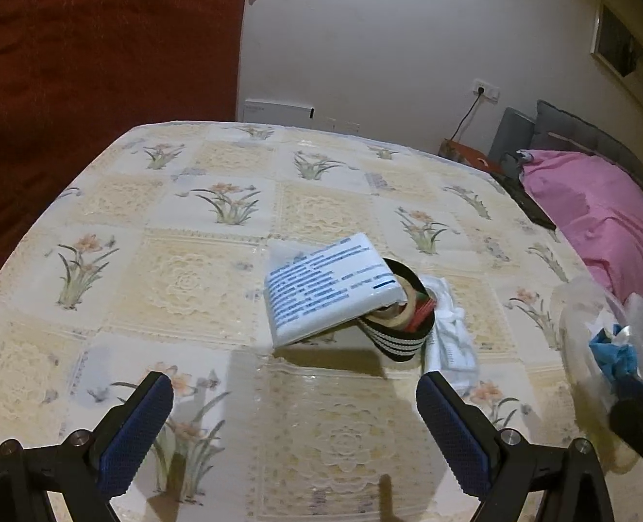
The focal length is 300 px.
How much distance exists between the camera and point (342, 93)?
5.007 ft

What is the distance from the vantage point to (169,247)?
0.22 meters

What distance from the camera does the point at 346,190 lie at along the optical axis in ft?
1.07

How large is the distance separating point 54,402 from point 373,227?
29.5cm

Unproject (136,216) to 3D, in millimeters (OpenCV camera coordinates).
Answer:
(-168, -45, 237)

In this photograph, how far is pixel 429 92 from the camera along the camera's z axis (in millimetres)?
1454

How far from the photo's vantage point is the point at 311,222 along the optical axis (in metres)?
0.27

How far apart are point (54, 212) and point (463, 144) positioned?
1.94 metres

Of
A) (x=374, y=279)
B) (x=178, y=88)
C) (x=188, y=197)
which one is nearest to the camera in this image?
(x=374, y=279)

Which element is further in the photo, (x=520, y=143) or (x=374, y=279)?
(x=520, y=143)

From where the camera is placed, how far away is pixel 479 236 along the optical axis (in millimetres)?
327

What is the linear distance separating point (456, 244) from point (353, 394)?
0.21 meters

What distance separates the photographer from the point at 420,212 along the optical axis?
329mm

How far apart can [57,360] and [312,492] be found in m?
0.17

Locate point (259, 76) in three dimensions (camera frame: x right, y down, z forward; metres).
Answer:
(-0.335, -1.083, 1.482)

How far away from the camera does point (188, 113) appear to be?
0.95 meters

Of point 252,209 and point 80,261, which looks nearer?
point 80,261
